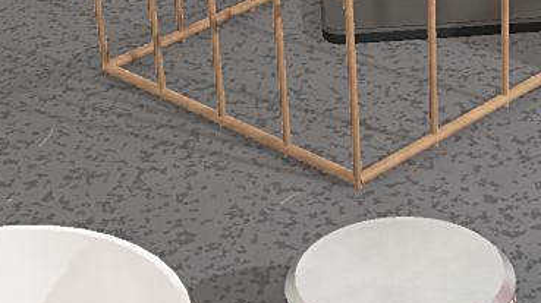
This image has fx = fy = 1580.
- What distance separates the phone at (472,3) from the camera?
- 0.845 meters
- Find out if point (540,76) is farther than 2 meters from the camera
- Nope
- Please report the distance between the lens and point (157,249).
- 0.668 meters
- What's the distance to point (475,274) from the camera position?
- 0.571 meters
